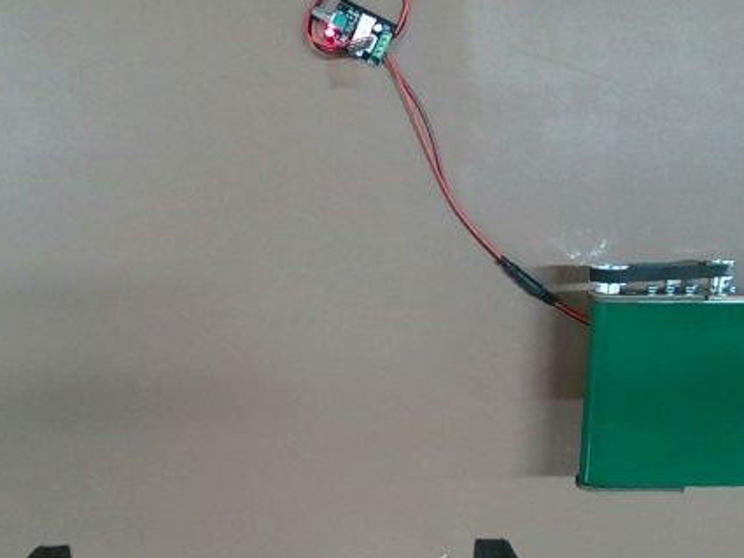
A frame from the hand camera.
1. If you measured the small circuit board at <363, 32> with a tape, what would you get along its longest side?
The true length of the small circuit board at <363, 32>, not its pixel size, is 2.0 inches.
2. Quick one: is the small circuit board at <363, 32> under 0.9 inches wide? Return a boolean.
False
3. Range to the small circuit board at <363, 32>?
From the viewpoint of this photo, the small circuit board at <363, 32> is 20.7 inches away.
